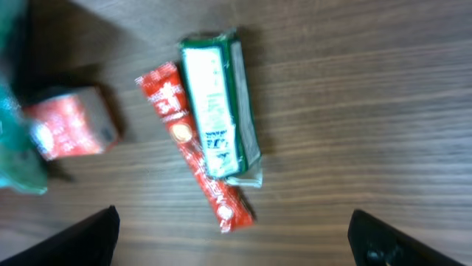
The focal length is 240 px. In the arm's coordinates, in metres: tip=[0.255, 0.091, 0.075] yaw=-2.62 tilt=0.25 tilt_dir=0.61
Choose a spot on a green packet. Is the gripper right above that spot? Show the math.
Green packet: at (210, 51)
Where the gripper would land: (266, 126)
Offset right in the picture ≈ -0.031 m
Offset up in the picture ≈ 0.055 m
Picture right, in the arm's axes = (cos(yaw), sin(yaw)) = (cos(-2.62), sin(-2.62)) = (-0.867, -0.498)
Picture up, in the arm's axes = (-sin(yaw), cos(yaw)) = (0.498, -0.867)
Move = offset right × picture right + offset up × picture up = -0.031 × (-0.867, -0.498) + 0.055 × (0.498, -0.867) = (0.054, -0.032) m
Goal = tip + move = (0.255, 0.091) + (0.054, -0.032) = (0.309, 0.059) m
Distance to move = √(0.054² + (-0.032)²) = 0.063 m
Lined up (within 0.02 m)? 0.063 ≥ 0.02, so no
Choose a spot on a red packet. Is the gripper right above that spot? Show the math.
Red packet: at (159, 83)
Where the gripper would land: (266, 126)
Offset right in the picture ≈ -0.078 m
Offset up in the picture ≈ 0.029 m
Picture right, in the arm's axes = (cos(yaw), sin(yaw)) = (cos(-2.62), sin(-2.62)) = (-0.867, -0.498)
Picture up, in the arm's axes = (-sin(yaw), cos(yaw)) = (0.498, -0.867)
Move = offset right × picture right + offset up × picture up = -0.078 × (-0.867, -0.498) + 0.029 × (0.498, -0.867) = (0.082, 0.014) m
Goal = tip + move = (0.255, 0.091) + (0.082, 0.014) = (0.337, 0.105) m
Distance to move = √(0.082² + 0.014²) = 0.083 m
Lined up (within 0.02 m)? 0.083 ≥ 0.02, so no
